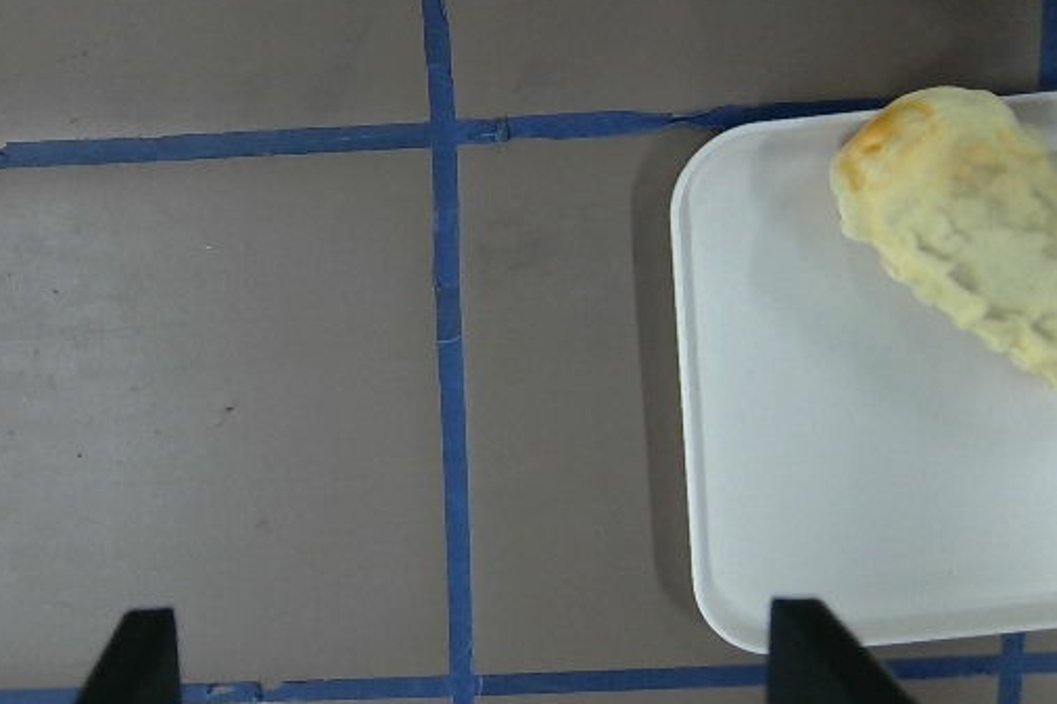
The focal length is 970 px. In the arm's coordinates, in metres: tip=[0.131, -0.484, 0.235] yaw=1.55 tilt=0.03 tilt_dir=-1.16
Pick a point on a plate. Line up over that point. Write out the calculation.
Plate: pixel (872, 462)
Going straight down, the gripper lands at: (444, 352)
Offset right in the picture ≈ 0.177 m
Offset up in the picture ≈ -0.048 m
Picture right, in the arm's axes = (cos(yaw), sin(yaw)) = (cos(1.55), sin(1.55)) = (0.021, 1.000)
Picture up, in the arm's axes = (-sin(yaw), cos(yaw)) = (-1.000, 0.021)
Move = offset right × picture right + offset up × picture up = 0.177 × (0.021, 1.000) + (-0.048) × (-1.000, 0.021) = (0.052, 0.176) m
Goal = tip + move = (0.131, -0.484) + (0.052, 0.176) = (0.183, -0.308) m
Distance to move = √(0.052² + 0.176²) = 0.184 m
Lined up before the move (within 0.02 m)? 0.184 ≥ 0.02, so no
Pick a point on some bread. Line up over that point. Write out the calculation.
Bread: pixel (945, 184)
Going straight down, the gripper lands at: (444, 352)
Offset right in the picture ≈ 0.175 m
Offset up in the picture ≈ 0.068 m
Picture right, in the arm's axes = (cos(yaw), sin(yaw)) = (cos(1.55), sin(1.55)) = (0.021, 1.000)
Picture up, in the arm's axes = (-sin(yaw), cos(yaw)) = (-1.000, 0.021)
Move = offset right × picture right + offset up × picture up = 0.175 × (0.021, 1.000) + 0.068 × (-1.000, 0.021) = (-0.064, 0.176) m
Goal = tip + move = (0.131, -0.484) + (-0.064, 0.176) = (0.067, -0.308) m
Distance to move = √((-0.064)² + 0.176²) = 0.187 m
Lined up before the move (within 0.02 m)? 0.187 ≥ 0.02, so no
